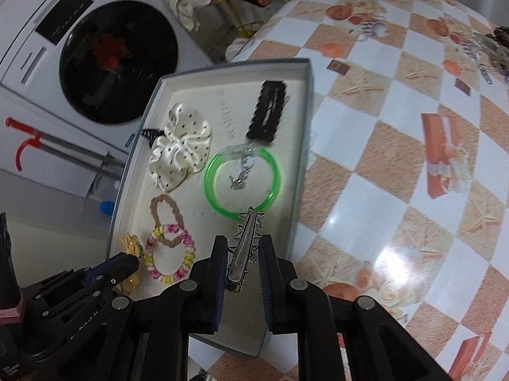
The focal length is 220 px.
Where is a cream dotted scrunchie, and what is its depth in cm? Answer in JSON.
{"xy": [180, 149], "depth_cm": 22.0}
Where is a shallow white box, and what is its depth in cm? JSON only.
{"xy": [303, 142], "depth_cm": 19.3}
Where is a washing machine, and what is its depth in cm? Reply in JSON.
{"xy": [101, 59], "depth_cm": 56.8}
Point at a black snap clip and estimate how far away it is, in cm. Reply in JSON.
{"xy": [267, 109], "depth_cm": 22.3}
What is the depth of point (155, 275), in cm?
23.7
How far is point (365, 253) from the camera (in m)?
0.169
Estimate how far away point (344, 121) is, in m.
0.207
